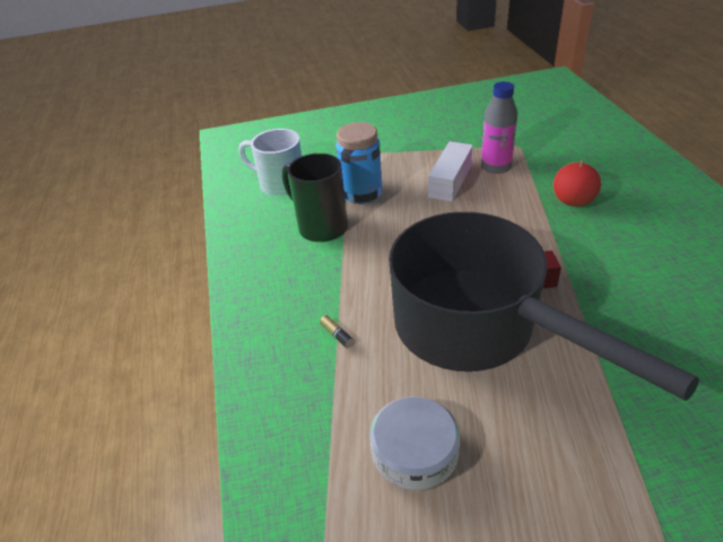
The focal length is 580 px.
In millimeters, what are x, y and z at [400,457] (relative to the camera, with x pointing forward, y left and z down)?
(525, -35, 170)

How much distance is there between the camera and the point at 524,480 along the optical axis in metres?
0.537

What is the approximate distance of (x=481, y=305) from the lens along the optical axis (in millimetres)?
703

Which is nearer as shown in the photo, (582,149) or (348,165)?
(348,165)

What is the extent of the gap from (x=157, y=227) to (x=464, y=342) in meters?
1.633

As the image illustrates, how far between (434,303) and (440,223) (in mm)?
99

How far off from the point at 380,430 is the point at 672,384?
254 mm

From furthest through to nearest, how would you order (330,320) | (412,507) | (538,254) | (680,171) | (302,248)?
(680,171) > (302,248) > (330,320) > (538,254) > (412,507)

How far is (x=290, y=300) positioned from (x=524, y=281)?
291mm

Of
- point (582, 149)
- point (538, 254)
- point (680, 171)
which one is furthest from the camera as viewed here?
point (582, 149)

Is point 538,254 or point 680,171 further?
point 680,171

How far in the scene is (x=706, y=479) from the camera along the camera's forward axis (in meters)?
0.527

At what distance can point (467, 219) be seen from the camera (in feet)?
2.291

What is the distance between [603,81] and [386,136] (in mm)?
1954

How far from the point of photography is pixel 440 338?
0.608 meters

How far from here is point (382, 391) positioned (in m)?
0.624

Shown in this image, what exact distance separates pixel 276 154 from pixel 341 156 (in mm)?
106

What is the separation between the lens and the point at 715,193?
843mm

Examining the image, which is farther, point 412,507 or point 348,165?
point 348,165

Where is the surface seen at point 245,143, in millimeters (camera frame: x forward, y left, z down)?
(919, 184, -202)

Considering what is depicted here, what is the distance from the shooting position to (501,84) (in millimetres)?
853

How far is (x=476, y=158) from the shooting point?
0.958m

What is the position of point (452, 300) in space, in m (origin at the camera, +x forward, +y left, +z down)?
(0.712, -0.112, 0.037)
